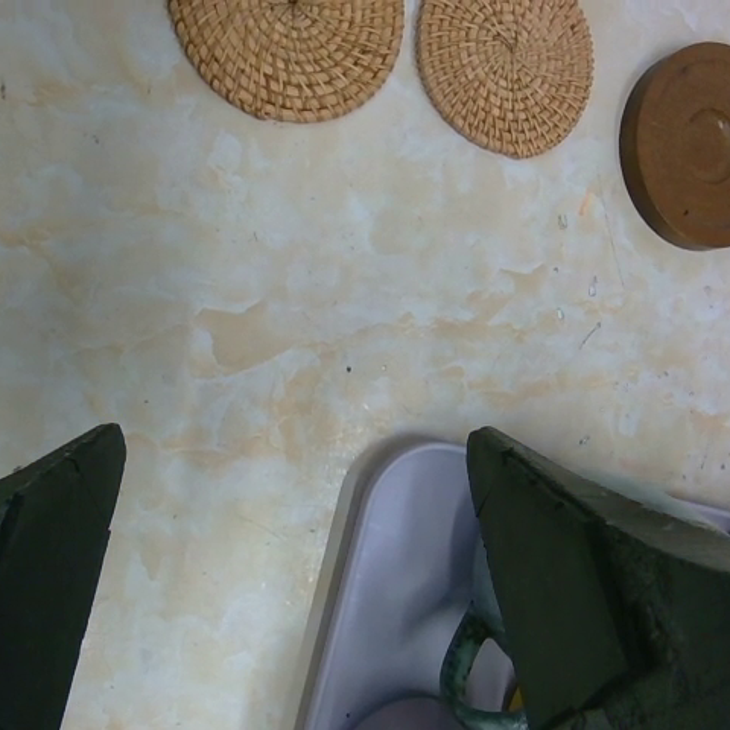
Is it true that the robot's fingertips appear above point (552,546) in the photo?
yes
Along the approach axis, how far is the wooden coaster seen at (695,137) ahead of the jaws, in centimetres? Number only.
21.7
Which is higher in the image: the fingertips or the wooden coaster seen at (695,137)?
the wooden coaster seen at (695,137)
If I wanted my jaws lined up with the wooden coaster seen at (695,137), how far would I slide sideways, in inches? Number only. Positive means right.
+8.4
